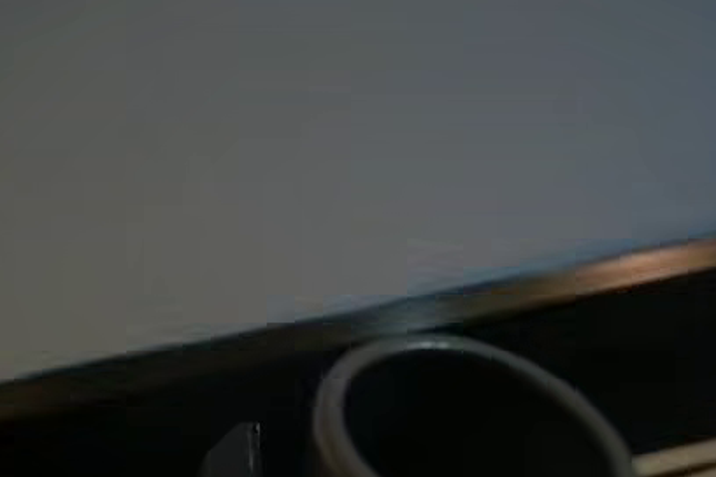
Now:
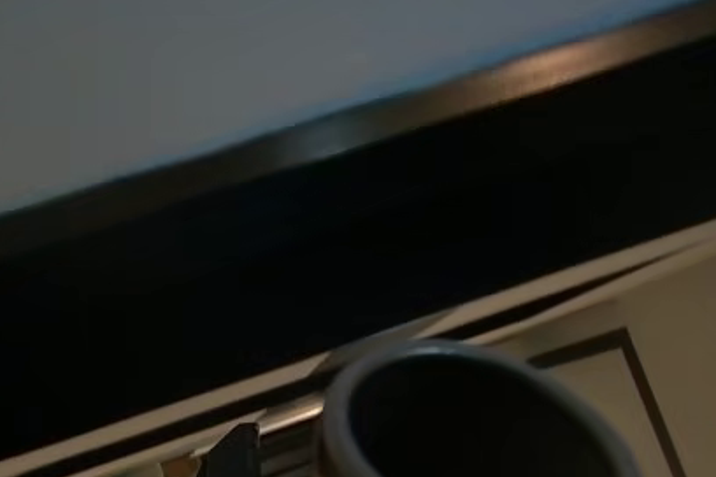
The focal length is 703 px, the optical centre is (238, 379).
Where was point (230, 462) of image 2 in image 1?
on the gripper
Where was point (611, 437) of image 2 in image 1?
on the gripper
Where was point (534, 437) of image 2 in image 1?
on the gripper
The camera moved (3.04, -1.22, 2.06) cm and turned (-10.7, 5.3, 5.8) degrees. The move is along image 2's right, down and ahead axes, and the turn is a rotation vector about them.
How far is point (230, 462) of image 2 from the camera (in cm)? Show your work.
Same point in image 1: it moves with the camera, so can't triangulate
Depth by eye ~ 8.9 cm
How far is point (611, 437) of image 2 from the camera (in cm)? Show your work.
Same point in image 1: it moves with the camera, so can't triangulate
Depth by eye ~ 6.3 cm
